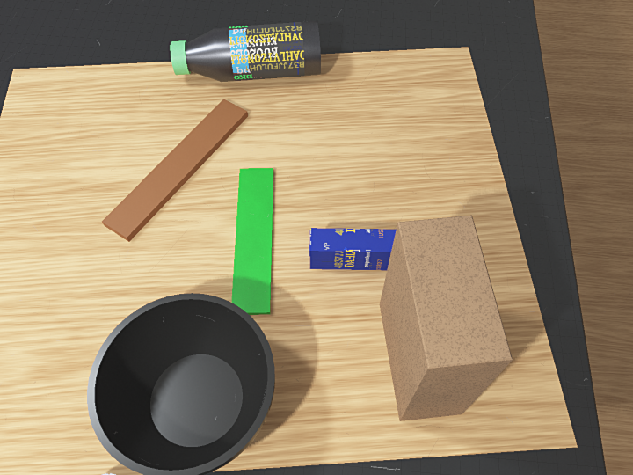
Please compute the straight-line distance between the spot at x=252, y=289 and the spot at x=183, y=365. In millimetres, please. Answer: 75
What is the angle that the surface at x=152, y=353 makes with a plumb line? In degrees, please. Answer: 33
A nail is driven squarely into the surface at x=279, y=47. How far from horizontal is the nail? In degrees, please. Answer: 50
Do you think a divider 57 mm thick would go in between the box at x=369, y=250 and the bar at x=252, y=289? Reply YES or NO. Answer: NO
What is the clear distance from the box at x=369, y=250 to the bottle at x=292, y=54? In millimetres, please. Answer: 175
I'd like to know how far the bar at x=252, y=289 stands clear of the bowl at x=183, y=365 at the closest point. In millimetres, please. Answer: 24
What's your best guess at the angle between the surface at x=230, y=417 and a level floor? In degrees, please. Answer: 1
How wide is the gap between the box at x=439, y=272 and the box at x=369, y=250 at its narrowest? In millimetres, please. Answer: 26
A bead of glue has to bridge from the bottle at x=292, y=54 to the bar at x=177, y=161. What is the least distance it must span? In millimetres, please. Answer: 18
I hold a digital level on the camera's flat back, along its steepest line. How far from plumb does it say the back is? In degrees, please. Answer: 60
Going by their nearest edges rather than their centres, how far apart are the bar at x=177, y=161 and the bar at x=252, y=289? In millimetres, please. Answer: 32
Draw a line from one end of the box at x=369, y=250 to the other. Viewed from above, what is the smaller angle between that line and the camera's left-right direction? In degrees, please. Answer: 1
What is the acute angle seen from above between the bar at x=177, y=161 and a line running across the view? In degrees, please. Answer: 56
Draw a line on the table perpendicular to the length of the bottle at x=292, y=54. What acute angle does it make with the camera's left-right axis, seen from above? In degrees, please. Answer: 85
